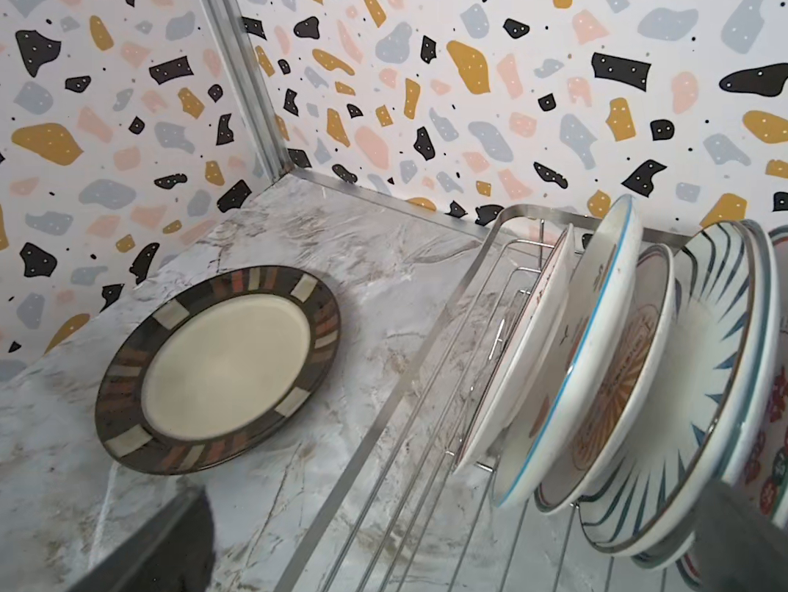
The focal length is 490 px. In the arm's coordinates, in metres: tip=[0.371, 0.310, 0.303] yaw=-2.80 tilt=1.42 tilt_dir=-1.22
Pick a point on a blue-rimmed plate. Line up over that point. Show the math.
Blue-rimmed plate: pixel (528, 468)
Where the gripper would land: below the image
Offset right in the image ≈ 0.024 m
Offset up in the image ≈ 0.090 m
Image right, in the arm's axes = (cos(yaw), sin(yaw)) = (cos(-2.80), sin(-2.80)) = (-0.942, -0.335)
Image up, in the arm's axes = (-sin(yaw), cos(yaw)) = (0.335, -0.942)
Move = offset right × image right + offset up × image up = 0.024 × (-0.942, -0.335) + 0.090 × (0.335, -0.942) = (0.008, -0.093) m
Target = tip + move = (0.371, 0.310) + (0.008, -0.093) = (0.379, 0.217) m
Distance to move = √(0.008² + (-0.093)²) = 0.093 m
Lined up already (within 0.02 m)? 0.093 ≥ 0.02, so no
